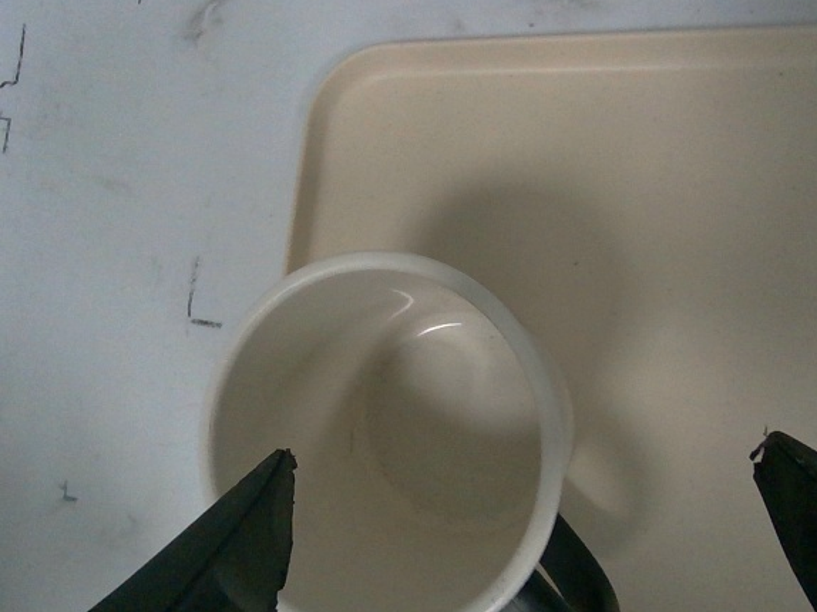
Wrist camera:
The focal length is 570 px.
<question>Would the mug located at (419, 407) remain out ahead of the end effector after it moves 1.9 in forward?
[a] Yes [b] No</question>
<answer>[a] Yes</answer>
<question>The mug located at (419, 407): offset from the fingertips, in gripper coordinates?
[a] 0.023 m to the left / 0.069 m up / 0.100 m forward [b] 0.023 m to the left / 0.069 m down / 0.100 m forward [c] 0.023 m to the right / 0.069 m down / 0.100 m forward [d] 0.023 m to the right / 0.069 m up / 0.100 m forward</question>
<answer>[b] 0.023 m to the left / 0.069 m down / 0.100 m forward</answer>
